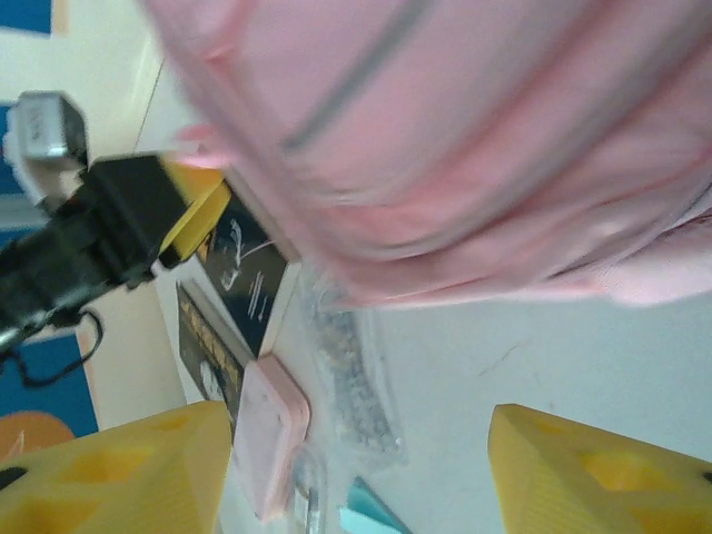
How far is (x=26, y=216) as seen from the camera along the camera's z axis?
2.538ft

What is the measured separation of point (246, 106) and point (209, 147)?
39 mm

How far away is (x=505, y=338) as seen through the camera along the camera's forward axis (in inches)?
9.78

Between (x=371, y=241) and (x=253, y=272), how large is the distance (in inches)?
9.93

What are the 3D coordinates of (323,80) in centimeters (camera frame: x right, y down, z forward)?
(-1.5, -9.2, 21.5)

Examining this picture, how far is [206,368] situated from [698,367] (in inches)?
21.86

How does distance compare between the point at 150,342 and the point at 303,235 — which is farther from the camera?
the point at 150,342

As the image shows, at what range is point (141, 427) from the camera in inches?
3.06

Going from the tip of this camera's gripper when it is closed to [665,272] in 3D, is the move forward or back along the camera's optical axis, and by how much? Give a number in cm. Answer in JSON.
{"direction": "forward", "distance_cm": 7.3}

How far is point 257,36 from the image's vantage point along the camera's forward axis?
24.0 cm

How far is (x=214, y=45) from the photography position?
26.3 cm

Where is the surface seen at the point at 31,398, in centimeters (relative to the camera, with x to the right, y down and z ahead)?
(-51.6, 21.1, 69.3)

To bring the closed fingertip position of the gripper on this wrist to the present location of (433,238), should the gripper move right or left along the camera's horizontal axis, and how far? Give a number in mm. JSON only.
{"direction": "right", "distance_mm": 35}

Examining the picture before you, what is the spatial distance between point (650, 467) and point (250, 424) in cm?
46.4

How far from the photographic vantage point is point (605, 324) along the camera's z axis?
205 mm

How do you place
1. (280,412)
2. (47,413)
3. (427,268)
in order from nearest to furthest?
(427,268)
(280,412)
(47,413)

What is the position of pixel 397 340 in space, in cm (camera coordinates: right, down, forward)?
(3.2, 5.4, 31.8)

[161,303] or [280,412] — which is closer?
[280,412]

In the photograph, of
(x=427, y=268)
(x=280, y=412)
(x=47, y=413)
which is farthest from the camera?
(x=47, y=413)

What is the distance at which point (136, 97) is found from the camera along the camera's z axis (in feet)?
2.088

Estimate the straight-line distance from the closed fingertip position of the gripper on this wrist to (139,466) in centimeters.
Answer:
4.4

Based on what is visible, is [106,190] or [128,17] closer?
[106,190]

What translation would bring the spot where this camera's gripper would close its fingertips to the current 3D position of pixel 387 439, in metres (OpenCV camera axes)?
(0.025, 0.103, 0.251)

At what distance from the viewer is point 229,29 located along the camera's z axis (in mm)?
252

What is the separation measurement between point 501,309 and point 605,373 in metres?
0.060

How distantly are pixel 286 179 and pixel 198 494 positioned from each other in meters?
0.191

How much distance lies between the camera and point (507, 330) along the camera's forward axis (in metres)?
0.246
